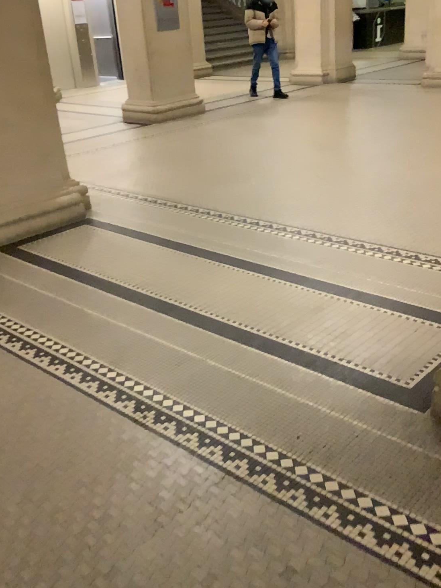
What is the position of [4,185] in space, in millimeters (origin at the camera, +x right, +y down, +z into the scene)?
(-1557, -781, 4668)

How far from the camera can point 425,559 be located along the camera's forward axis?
71.2 inches

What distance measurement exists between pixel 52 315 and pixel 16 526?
1.55 m

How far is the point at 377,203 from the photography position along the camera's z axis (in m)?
4.76

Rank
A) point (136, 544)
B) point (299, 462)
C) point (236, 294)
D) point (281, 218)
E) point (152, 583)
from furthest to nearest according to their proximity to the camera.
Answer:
1. point (281, 218)
2. point (236, 294)
3. point (299, 462)
4. point (136, 544)
5. point (152, 583)

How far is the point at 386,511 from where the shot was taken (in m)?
1.99

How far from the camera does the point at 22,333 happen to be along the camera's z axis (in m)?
3.29

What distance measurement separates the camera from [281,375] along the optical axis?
2771 mm

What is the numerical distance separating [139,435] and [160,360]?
0.55m

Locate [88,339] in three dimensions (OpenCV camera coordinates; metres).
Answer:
(-0.65, 0.22, 3.18)

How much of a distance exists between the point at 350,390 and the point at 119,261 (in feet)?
6.60

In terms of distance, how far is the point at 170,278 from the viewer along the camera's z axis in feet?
12.5

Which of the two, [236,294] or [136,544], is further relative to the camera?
[236,294]

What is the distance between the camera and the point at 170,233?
4516mm

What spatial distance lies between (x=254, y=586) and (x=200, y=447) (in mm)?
651

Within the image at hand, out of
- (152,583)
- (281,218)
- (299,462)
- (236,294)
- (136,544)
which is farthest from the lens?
(281,218)

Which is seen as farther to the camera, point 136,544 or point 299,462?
point 299,462

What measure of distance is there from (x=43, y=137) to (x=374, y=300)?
111 inches

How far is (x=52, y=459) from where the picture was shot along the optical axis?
234cm

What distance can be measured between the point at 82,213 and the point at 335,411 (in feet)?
10.2

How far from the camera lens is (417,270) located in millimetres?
3644

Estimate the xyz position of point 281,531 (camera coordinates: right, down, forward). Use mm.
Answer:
(184, 718, 1949)
